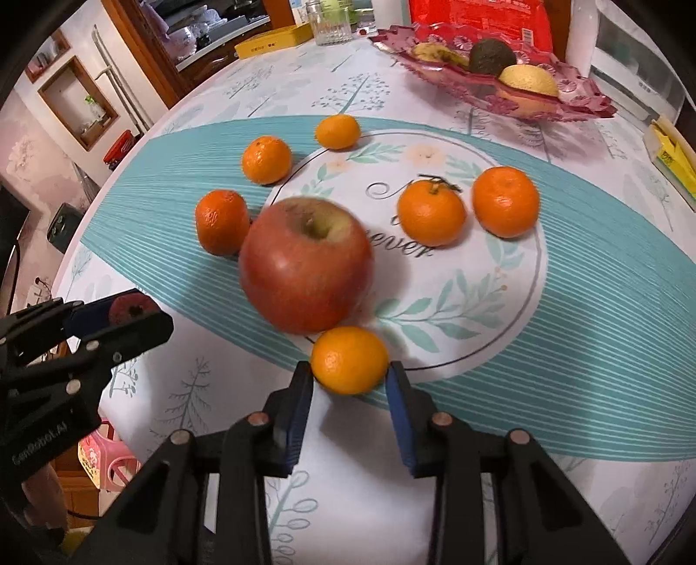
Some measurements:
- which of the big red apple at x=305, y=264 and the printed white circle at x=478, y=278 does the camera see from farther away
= printed white circle
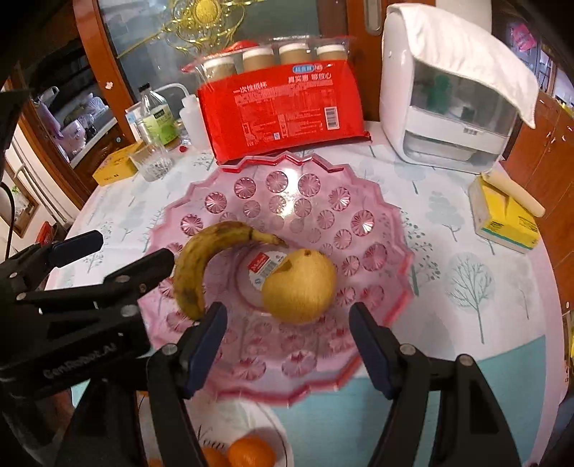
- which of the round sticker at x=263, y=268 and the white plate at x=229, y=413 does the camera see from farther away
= round sticker
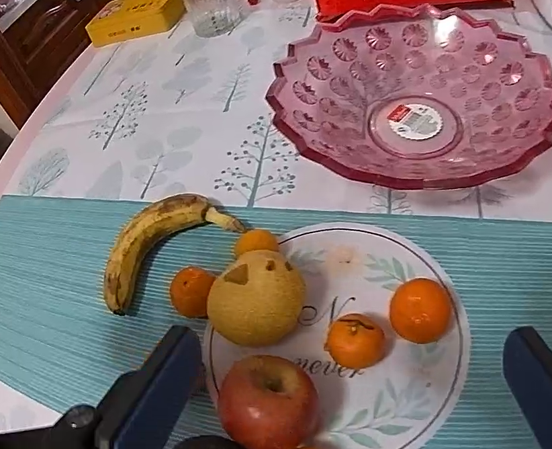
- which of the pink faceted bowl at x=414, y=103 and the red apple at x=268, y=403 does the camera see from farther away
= pink faceted bowl
